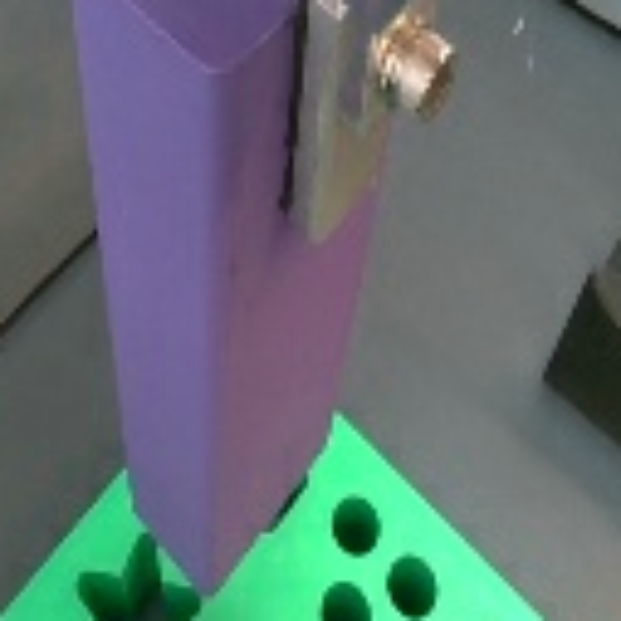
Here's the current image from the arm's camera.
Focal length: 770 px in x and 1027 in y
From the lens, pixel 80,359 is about 43.5 centimetres away.
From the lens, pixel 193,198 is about 13.2 centimetres away.
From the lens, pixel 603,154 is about 53.1 centimetres away.
